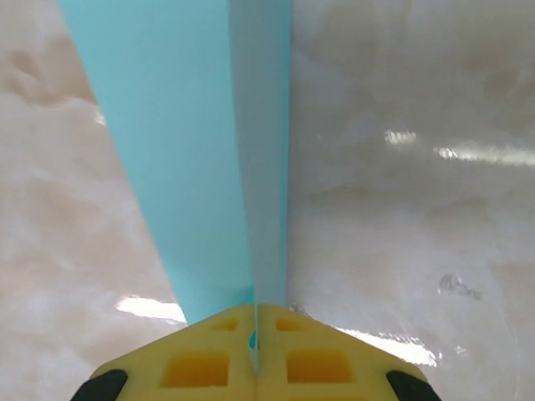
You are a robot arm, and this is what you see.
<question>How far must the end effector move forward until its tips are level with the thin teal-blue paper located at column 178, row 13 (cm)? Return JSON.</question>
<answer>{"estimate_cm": 8.9}</answer>
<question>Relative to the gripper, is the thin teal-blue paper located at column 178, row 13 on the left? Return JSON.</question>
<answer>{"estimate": true}</answer>
